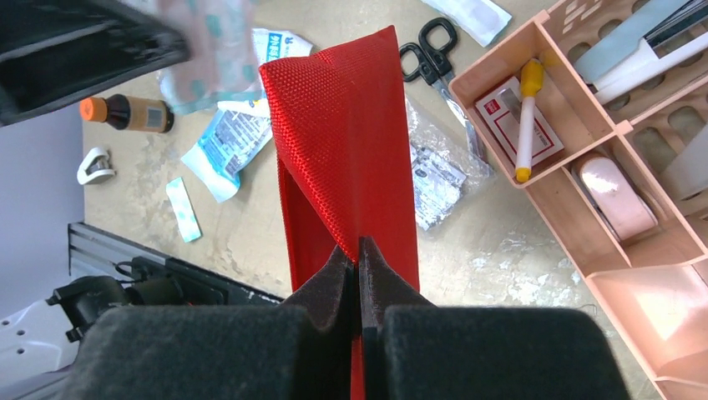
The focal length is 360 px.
Is the spot at pixel 524,122 more than 23 inches from where the picture was taken? Write 1 for yes and 0 for no. Answer: 0
What's the distance to the spot at pixel 440,179 from the camera position? Report lengths in inches. Round it. Say it as you would aloud. Answer: Thirteen inches
Figure out whether the spot at pixel 333,164 or the spot at pixel 670,347 is nearer the camera. Answer: The spot at pixel 333,164
